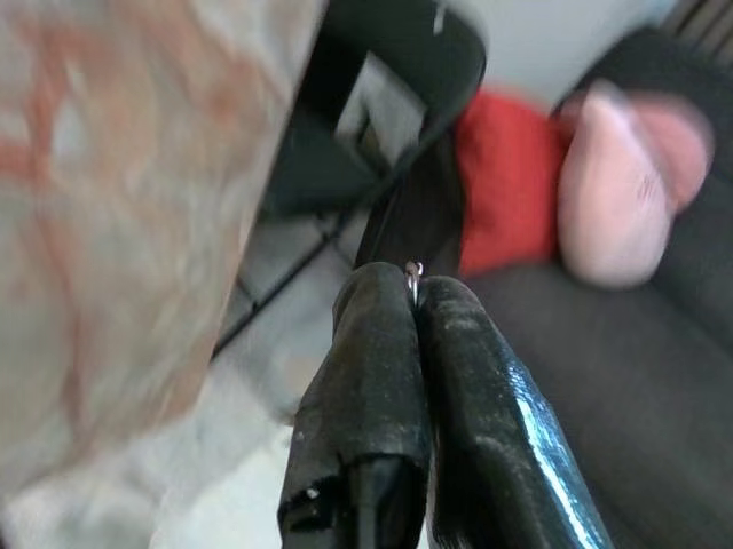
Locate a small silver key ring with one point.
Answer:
[410,270]

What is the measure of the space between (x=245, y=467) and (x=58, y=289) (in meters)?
0.596

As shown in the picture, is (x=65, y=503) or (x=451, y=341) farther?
(x=65, y=503)

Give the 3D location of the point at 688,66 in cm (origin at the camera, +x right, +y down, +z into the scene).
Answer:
(66.1, -41.2, 92.6)

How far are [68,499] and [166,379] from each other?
1.140 feet

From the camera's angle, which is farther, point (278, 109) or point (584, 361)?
point (584, 361)

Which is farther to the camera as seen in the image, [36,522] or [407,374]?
[36,522]

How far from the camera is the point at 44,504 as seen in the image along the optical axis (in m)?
0.675

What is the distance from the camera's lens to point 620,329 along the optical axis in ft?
2.775

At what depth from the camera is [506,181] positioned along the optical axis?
0.845m

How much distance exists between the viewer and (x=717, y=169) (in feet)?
2.722

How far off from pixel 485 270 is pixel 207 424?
60.7 centimetres

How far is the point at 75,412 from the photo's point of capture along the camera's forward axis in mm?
452

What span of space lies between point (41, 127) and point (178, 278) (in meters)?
0.191

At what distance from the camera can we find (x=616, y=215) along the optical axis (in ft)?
2.654

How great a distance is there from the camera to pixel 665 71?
0.951 meters

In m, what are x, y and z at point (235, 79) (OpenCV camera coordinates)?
(-0.089, -0.132, 0.319)

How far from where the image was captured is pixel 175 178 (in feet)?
1.119
